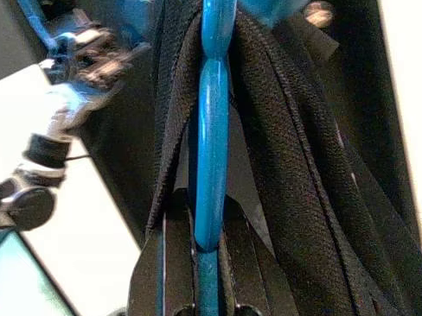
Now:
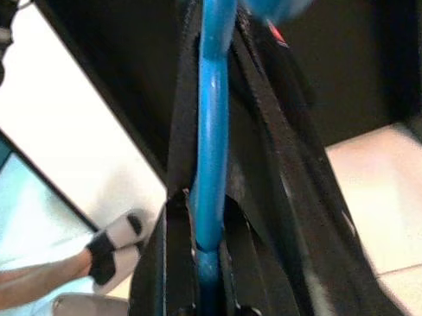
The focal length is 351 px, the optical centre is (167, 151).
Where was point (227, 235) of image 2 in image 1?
on the gripper
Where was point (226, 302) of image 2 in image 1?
on the gripper
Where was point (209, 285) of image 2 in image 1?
on the gripper
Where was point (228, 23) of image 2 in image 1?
on the gripper
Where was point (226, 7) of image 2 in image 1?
on the gripper
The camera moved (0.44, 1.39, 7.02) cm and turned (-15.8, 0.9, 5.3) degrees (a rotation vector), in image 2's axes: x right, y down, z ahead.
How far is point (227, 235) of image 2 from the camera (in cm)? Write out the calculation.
Same point in image 1: it moves with the camera, so can't triangulate
Depth ≈ 7.6 cm
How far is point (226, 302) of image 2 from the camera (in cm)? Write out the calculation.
Same point in image 1: it moves with the camera, so can't triangulate
Depth ≈ 6.5 cm
